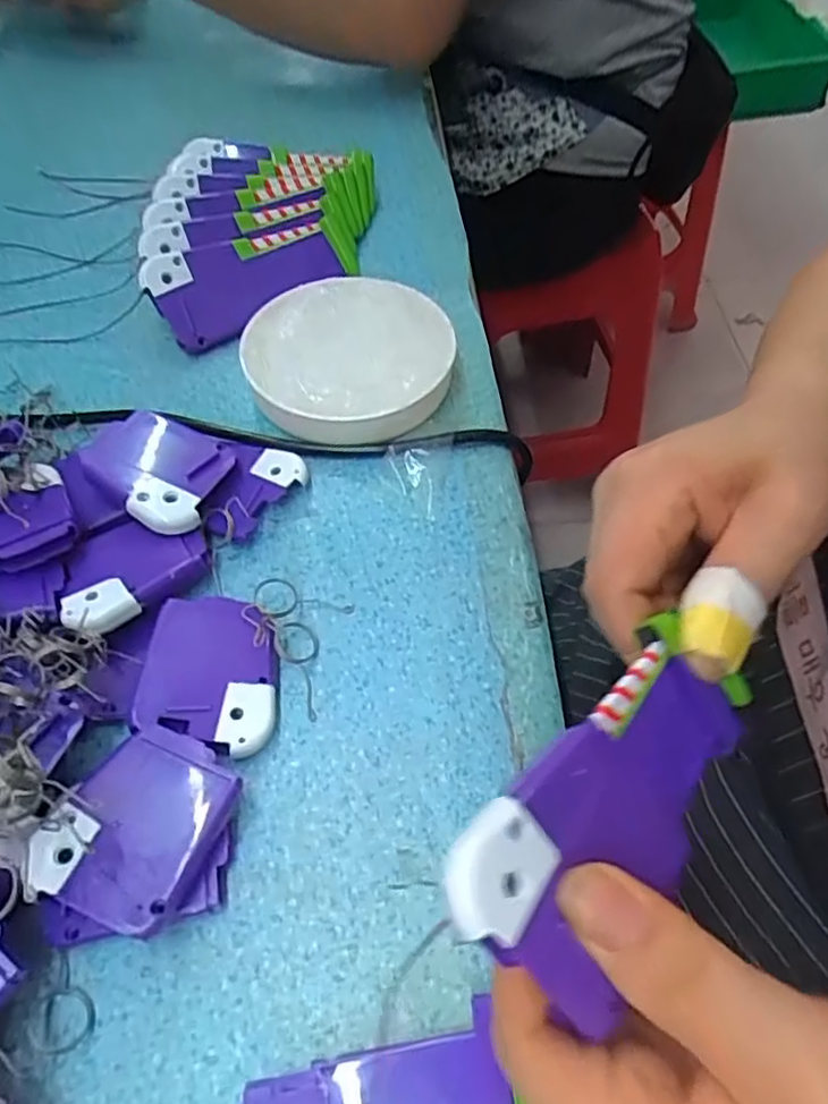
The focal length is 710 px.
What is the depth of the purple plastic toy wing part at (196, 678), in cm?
27.5
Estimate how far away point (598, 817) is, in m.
0.181
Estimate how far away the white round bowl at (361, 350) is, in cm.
36.3
